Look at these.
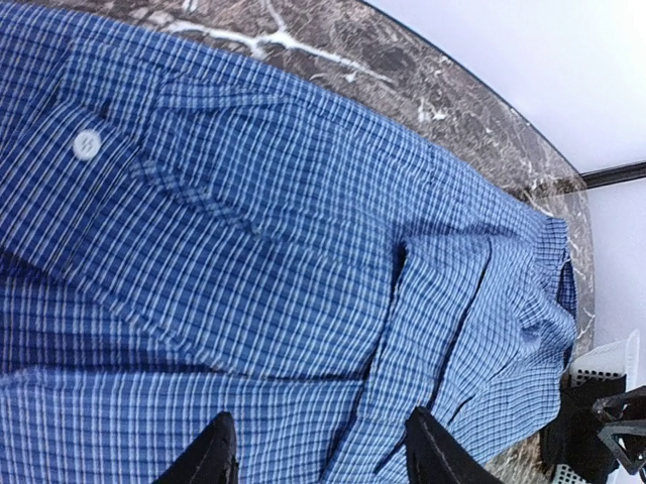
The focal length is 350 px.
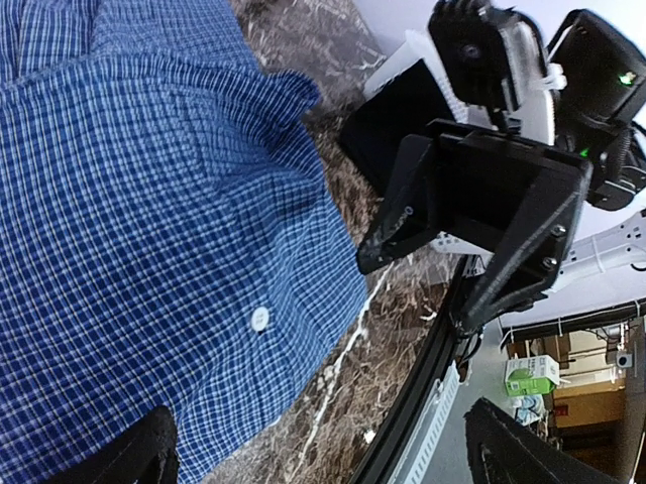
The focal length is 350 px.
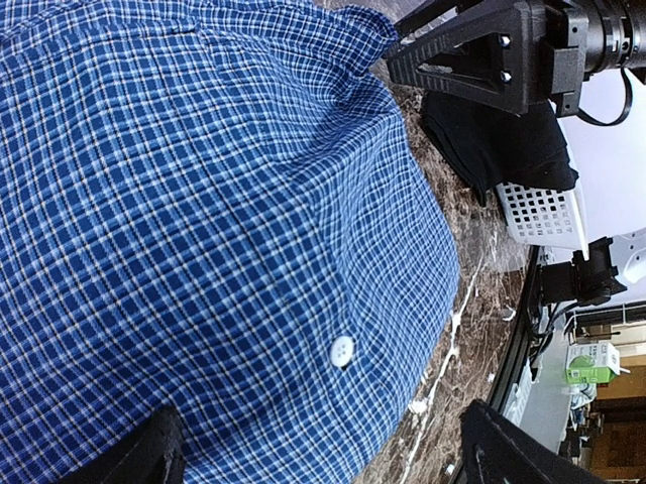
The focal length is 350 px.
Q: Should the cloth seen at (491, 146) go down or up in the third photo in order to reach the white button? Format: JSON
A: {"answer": "down"}
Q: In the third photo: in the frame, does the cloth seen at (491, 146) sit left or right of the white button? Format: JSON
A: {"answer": "right"}
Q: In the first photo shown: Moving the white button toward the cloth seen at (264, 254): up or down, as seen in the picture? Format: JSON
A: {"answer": "down"}
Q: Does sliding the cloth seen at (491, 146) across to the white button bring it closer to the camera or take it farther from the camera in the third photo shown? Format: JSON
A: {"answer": "closer"}
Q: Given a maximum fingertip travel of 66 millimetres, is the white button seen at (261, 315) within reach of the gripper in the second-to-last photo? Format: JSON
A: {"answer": false}
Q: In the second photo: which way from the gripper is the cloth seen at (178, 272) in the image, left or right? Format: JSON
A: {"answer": "left"}
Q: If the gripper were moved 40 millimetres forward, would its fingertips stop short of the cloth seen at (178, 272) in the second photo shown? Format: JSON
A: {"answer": true}
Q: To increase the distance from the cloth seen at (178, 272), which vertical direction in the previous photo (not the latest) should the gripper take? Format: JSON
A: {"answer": "down"}
